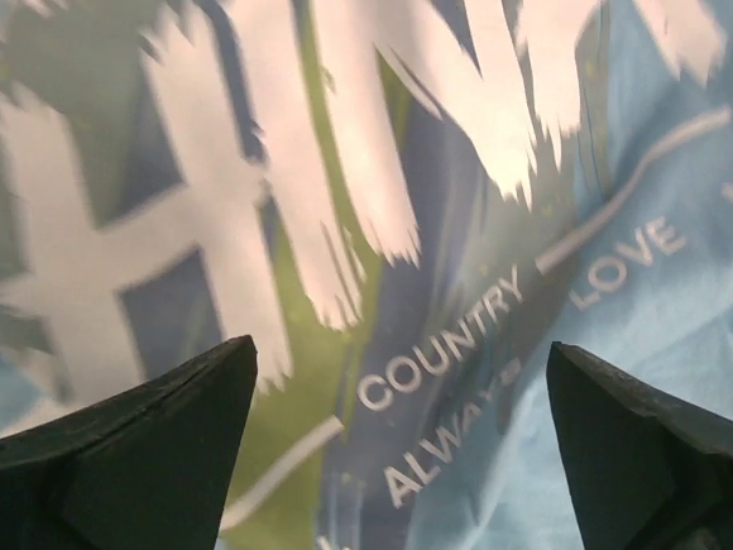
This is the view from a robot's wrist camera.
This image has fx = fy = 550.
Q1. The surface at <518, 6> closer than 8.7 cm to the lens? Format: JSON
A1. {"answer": false}

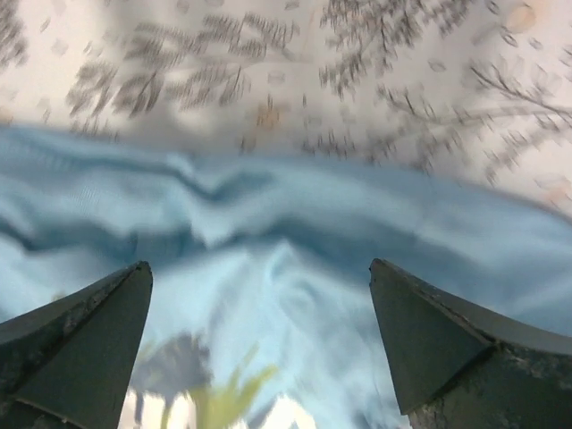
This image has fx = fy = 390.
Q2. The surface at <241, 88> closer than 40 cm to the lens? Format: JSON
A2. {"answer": true}

